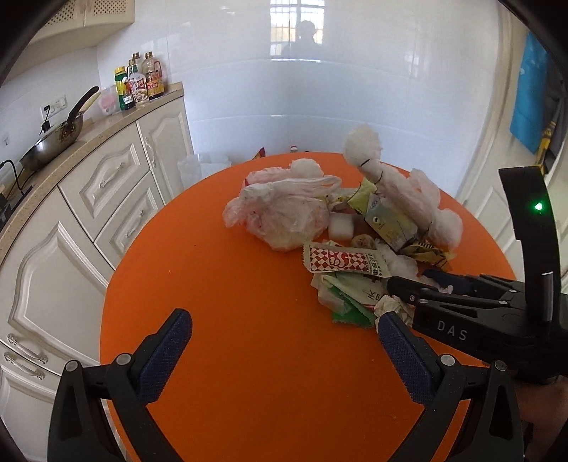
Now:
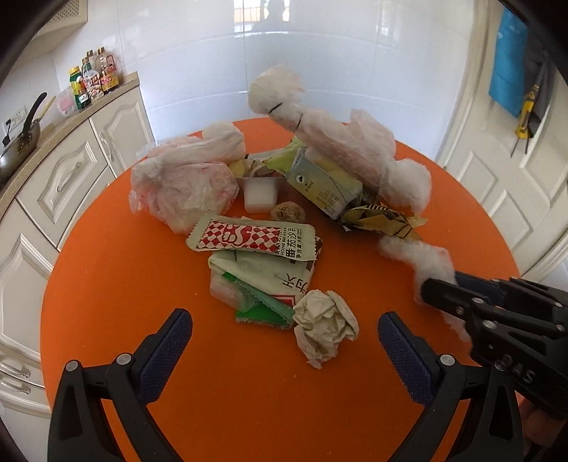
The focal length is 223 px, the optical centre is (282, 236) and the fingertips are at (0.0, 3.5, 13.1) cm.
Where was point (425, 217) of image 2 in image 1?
[455, 252]
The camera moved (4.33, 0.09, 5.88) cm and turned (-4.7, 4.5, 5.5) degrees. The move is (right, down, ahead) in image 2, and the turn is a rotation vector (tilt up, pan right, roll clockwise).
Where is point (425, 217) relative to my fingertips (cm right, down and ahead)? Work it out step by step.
Match in image 1: (455, 252)
Lens distortion: too large to triangulate
Estimated depth ≈ 22.3 cm
Right of the camera ≈ 16.9 cm
Down from the camera ≈ -2.2 cm
From the fingertips = (right, down, depth) - fingertips = (16.9, -2.2, 22.3) - (0.0, 3.5, 13.1) = (16.9, -5.7, 9.2) cm
Would the fingertips close on that exact spot? no
